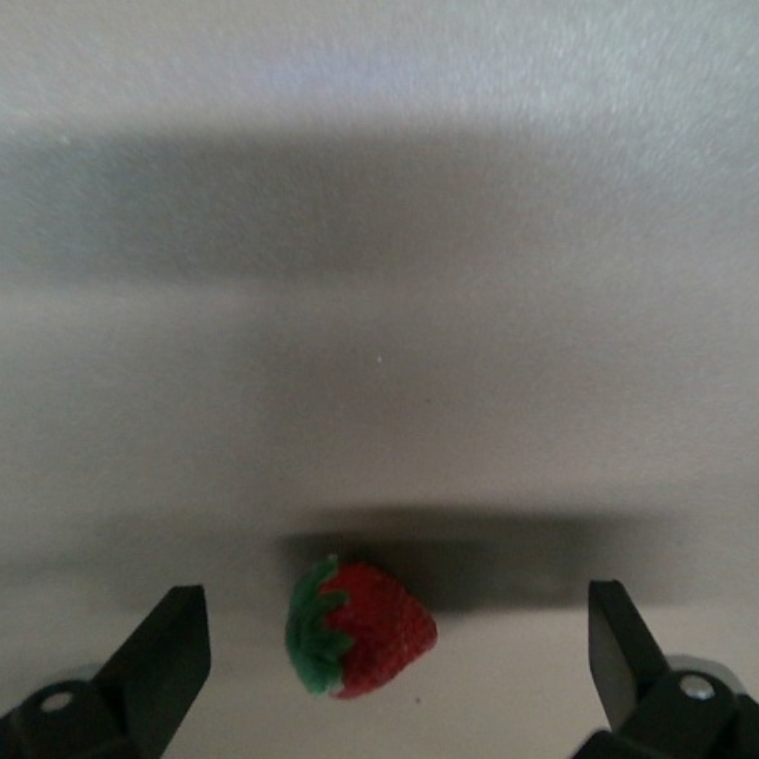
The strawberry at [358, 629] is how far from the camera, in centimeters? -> approx. 14.7cm
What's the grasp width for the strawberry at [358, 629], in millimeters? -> approx. 30mm
